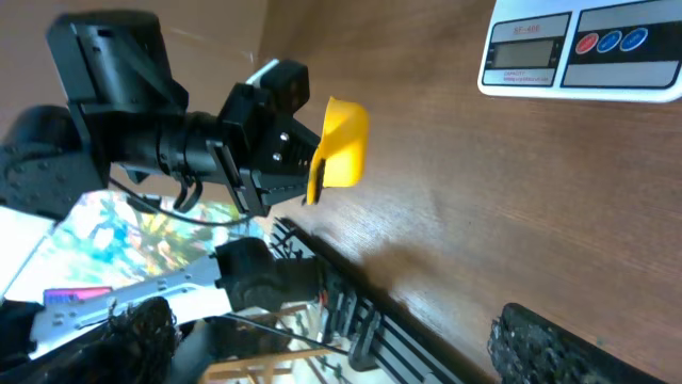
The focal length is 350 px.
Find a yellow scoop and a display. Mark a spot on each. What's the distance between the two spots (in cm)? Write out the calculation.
Yellow scoop: at (337, 164), depth ≈ 23.6 cm
Display: at (517, 54), depth ≈ 29.9 cm
Gap in the image plane ≈ 18.6 cm
Depth gap = 29.9 - 23.6 = 6.3 cm
Total distance = sqrt(gap in the image plane^2 + depth gap^2) = sqrt(18.6^2 + 6.3^2) = 19.6 cm
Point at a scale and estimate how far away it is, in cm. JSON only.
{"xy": [586, 49], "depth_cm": 25.4}
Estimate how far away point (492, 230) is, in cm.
32.3
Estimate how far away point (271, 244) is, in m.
0.660
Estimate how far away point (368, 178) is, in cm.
48.3
